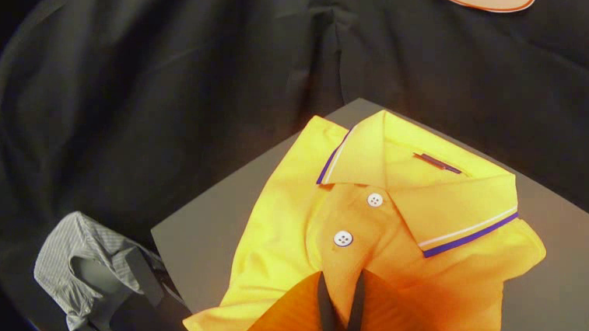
Depth to the spot at pixel (x=376, y=22), please. Measure in cm.
Answer: 60.6
What depth does the camera see the spot at pixel (x=546, y=240) at, in cm?
Answer: 13.2
which of the spot at pixel (x=262, y=276) and the spot at pixel (x=322, y=19) does the camera see from farther away
Answer: spot at pixel (x=322, y=19)
Is the spot at pixel (x=139, y=93) nearer to the camera than the spot at pixel (x=187, y=301), or the other way round?
Answer: spot at pixel (x=187, y=301)
Depth reading at the spot at pixel (x=299, y=238), in cm?
Answer: 17.6
How distant is the spot at pixel (x=322, y=19) from the spot at pixel (x=139, y=93), in cm?
Answer: 53.7
Can you measure the spot at pixel (x=546, y=240) to the spot at pixel (x=187, y=301), in cm?
Answer: 32.8
